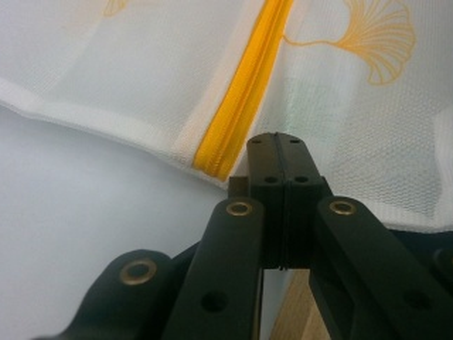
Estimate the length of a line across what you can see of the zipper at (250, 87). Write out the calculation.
Physical span ≈ 1.3 cm
Edges: (233, 79), (264, 94)
Span in the image = sqrt((264 - 233)^2 + (94 - 79)^2) = 34 px
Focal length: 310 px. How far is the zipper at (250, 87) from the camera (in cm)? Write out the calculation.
Distance = focal length * physical span / span in the image = 310 * 1.3 / 34 = 11.9 cm
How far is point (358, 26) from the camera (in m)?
0.136
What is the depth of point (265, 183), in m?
0.081
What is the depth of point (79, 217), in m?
0.107
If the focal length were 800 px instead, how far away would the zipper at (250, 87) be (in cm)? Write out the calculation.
Distance = focal length * physical span / span in the image = 800 * 1.3 / 34 = 30.6 cm
